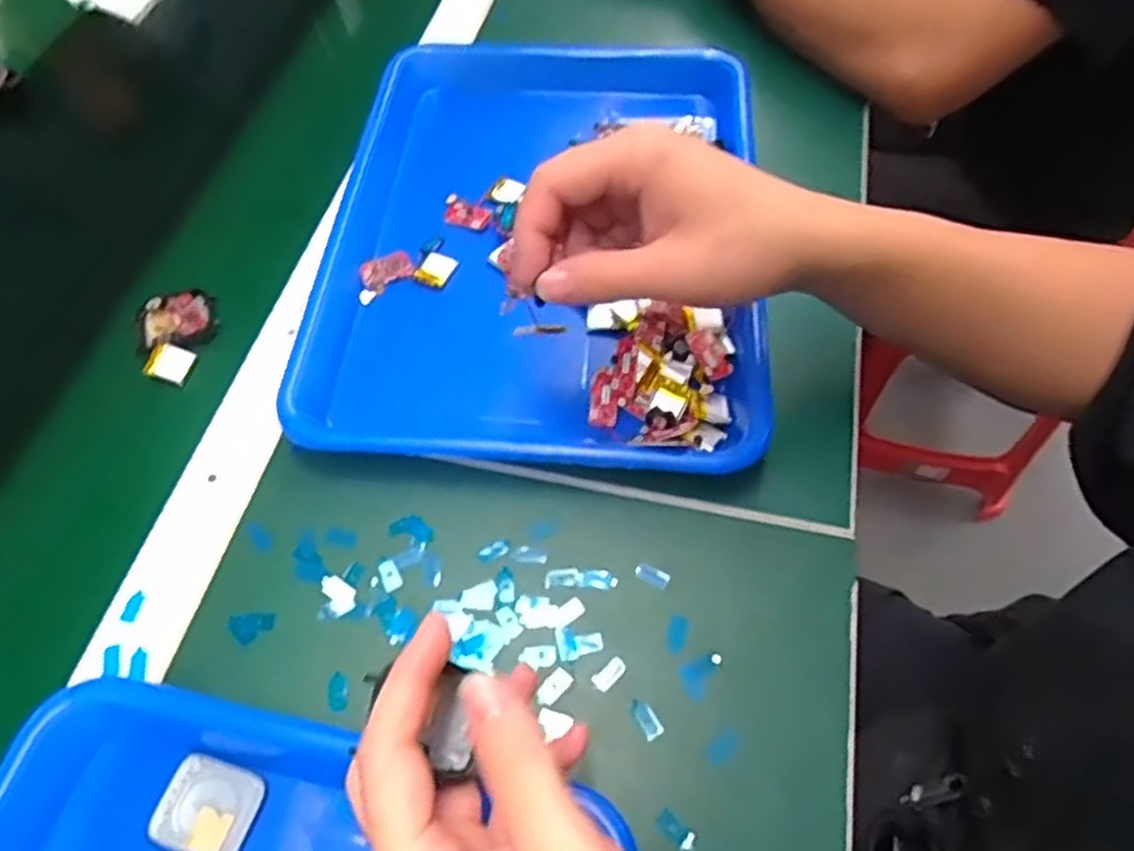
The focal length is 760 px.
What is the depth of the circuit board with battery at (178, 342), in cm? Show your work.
Opposite edges: (178, 292), (179, 387)
Physical size ≈ 5.6 cm
Apparent size = √((179 − 178)² + (387 − 292)²) = 95 px
Distance = focal length × physical size / apparent size = 760 × 5.6 / 95 = 44.8 cm
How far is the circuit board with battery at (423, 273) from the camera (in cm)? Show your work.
Opposite edges: (360, 293), (458, 261)
Physical size ≈ 6.2 cm
Apparent size = √((458 − 360)² + (293 − 261)²) = 103 px
Distance = focal length × physical size / apparent size = 760 × 6.2 / 103 = 45.7 cm
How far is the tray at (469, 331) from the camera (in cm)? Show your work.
Opposite edges: (277, 394), (773, 394)
Physical size ≈ 30.0 cm
Apparent size = 773 − 277 = 496 px
Distance = focal length × physical size / apparent size = 760 × 30.0 / 496 = 46.0 cm
